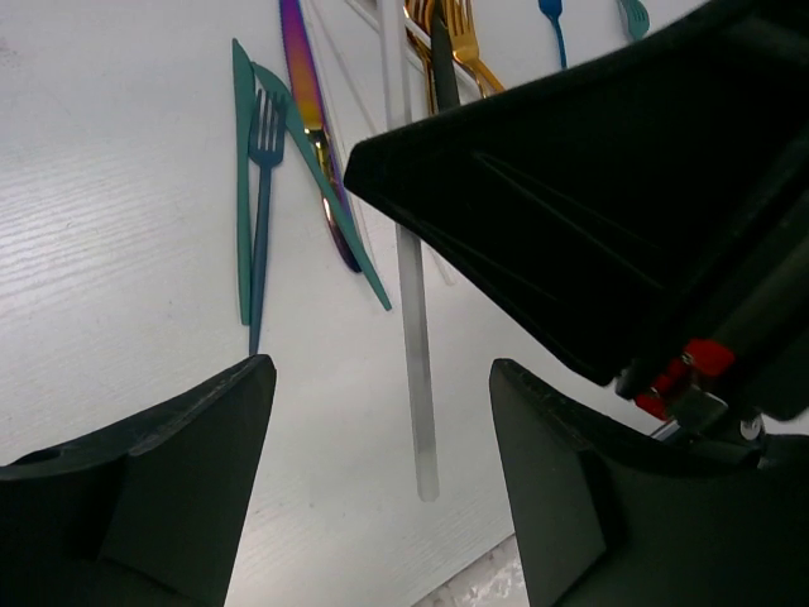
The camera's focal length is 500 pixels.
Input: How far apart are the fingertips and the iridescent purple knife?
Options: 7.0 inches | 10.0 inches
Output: 10.0 inches
